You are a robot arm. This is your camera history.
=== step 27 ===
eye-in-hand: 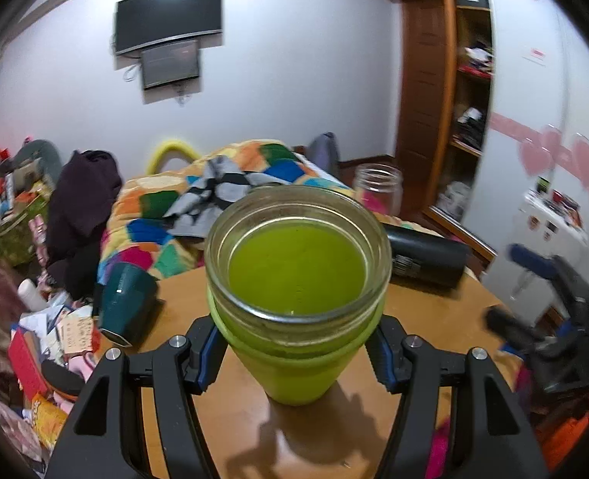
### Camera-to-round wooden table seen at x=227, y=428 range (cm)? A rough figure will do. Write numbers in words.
Fifteen centimetres

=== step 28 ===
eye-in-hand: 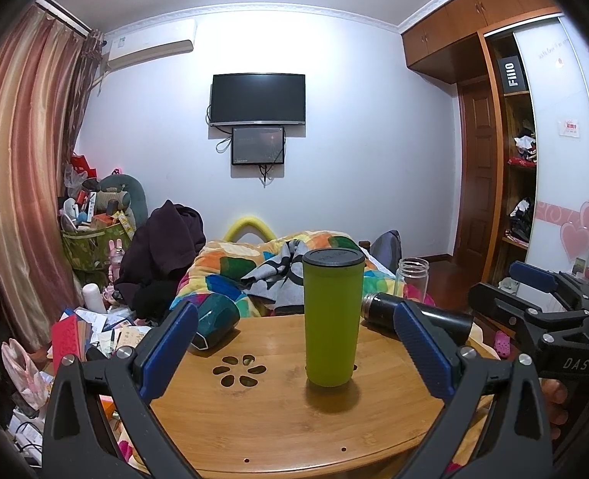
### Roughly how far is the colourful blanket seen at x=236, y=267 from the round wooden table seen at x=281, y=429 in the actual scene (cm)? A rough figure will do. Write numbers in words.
Seventy-four centimetres

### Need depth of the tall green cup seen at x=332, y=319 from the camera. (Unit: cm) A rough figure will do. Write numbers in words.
Twenty-three centimetres

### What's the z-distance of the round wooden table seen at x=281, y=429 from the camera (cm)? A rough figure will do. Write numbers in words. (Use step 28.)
Twenty centimetres

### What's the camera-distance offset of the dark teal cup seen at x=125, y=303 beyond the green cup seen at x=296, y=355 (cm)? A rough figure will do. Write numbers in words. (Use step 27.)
Fourteen centimetres

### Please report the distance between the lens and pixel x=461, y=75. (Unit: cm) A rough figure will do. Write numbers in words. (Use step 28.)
One hundred fifty-two centimetres

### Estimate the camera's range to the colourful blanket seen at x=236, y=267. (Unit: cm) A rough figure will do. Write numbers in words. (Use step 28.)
Ninety centimetres

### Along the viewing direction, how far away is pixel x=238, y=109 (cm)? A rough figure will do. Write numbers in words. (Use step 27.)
One hundred fifty-one centimetres

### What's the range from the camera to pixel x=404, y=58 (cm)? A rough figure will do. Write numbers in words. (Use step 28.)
One hundred sixty-nine centimetres

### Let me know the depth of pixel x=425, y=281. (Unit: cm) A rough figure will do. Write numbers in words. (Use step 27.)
Twenty-eight centimetres

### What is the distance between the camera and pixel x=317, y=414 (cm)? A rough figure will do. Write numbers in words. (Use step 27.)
Sixteen centimetres

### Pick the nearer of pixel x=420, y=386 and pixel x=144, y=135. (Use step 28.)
Pixel x=420, y=386

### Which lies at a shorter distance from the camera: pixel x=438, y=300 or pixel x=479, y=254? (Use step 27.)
Pixel x=438, y=300

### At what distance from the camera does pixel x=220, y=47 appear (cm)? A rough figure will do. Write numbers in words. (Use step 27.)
One hundred seventeen centimetres

